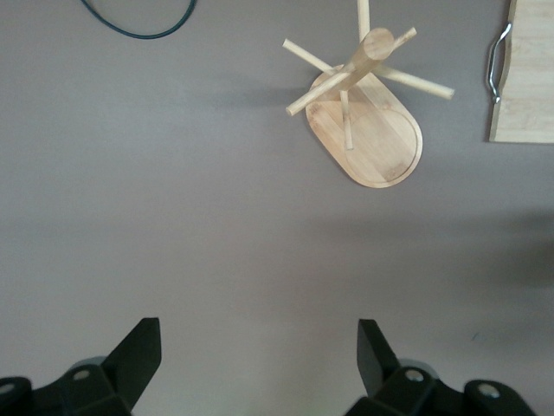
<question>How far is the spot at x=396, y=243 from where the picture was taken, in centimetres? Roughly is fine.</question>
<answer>60</answer>
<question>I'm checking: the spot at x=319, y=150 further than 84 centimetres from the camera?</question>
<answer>No</answer>
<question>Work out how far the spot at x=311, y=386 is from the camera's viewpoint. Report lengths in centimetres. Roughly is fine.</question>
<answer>66</answer>
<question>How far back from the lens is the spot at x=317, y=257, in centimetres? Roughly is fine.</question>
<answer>60</answer>
